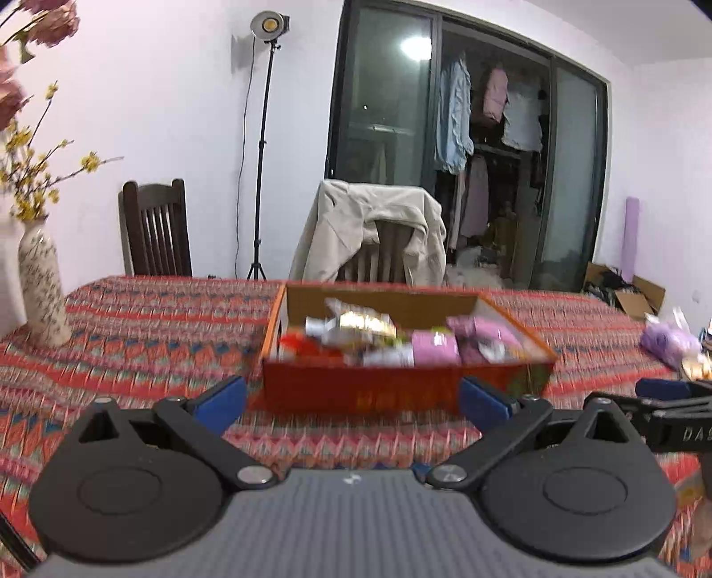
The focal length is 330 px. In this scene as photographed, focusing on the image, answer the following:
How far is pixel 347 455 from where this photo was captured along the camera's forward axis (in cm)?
27.2

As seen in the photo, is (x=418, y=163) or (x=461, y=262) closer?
(x=418, y=163)

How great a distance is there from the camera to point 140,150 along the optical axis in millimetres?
749

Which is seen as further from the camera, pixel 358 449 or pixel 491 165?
pixel 491 165

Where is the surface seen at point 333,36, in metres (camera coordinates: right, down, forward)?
(-0.123, -1.593, 1.584)

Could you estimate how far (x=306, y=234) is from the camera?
1.269 m

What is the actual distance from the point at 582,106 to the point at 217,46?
2671 millimetres

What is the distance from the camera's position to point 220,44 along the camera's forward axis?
117.3 cm

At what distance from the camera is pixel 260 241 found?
183.8cm

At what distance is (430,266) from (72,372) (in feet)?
4.015

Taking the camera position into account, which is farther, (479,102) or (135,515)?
(479,102)

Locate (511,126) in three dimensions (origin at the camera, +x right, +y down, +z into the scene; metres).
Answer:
(1.477, -1.585, 2.562)

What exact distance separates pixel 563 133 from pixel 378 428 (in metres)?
2.746

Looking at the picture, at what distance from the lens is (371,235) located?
1.256m

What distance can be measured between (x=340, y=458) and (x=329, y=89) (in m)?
2.001

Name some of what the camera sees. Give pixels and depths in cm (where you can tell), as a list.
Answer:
- orange cardboard box (356, 391): 30.7 cm
- vase (42, 289)
- patterned tablecloth (133, 320): 46.7 cm
- loose purple packet (665, 340)

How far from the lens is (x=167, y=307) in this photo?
0.536 metres

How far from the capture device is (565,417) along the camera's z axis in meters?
0.080
